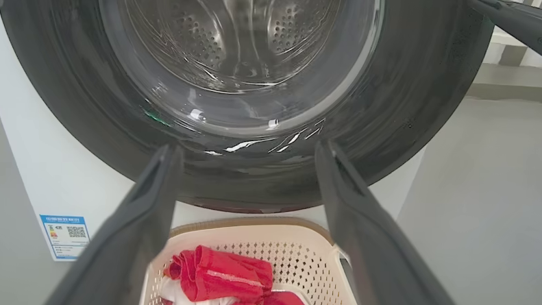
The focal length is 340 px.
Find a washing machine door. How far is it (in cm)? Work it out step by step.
Location: (423, 26)
Edges: (7, 33), (491, 33)
Apparent size = 491 - 7 = 484 px
Physical size ≈ 49.2 cm
Depth = focal length × physical size / apparent size = 340 × 49.2 / 484 = 34.6 cm
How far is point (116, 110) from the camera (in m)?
0.408
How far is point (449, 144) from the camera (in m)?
1.072
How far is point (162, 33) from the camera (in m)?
0.423
